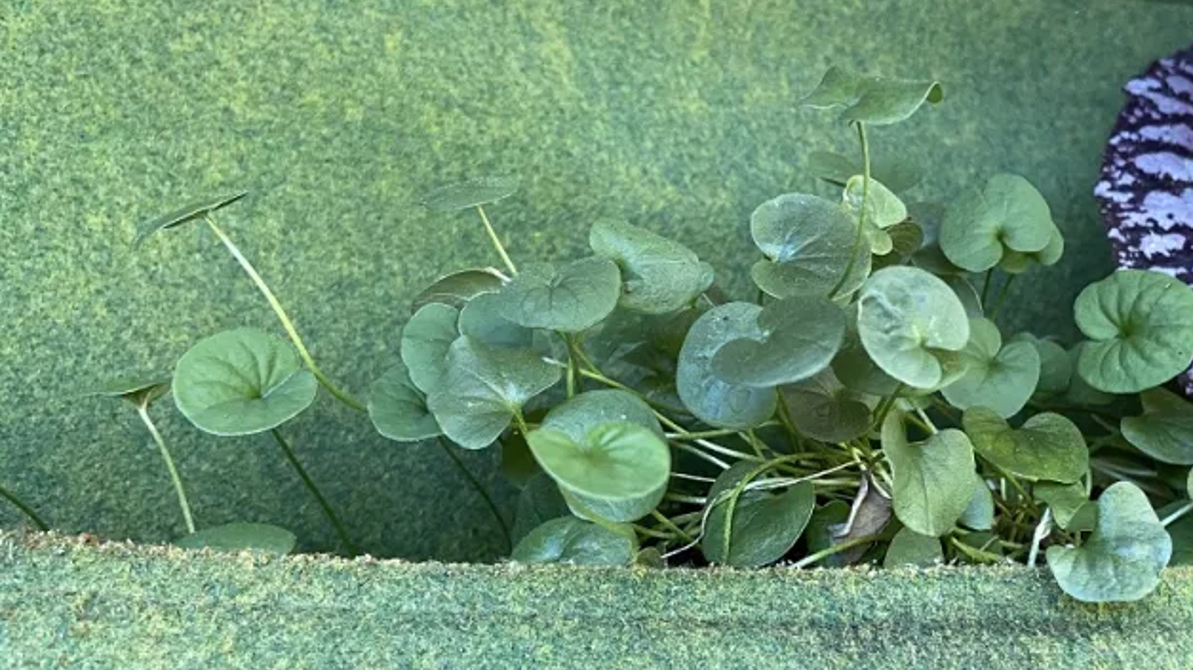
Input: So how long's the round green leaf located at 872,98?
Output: about 0.9 in
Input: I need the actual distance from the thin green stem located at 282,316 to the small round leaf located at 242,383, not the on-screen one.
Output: about 0.5 in
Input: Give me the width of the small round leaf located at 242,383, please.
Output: about 0.9 in
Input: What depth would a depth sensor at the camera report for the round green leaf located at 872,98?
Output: about 10.4 in
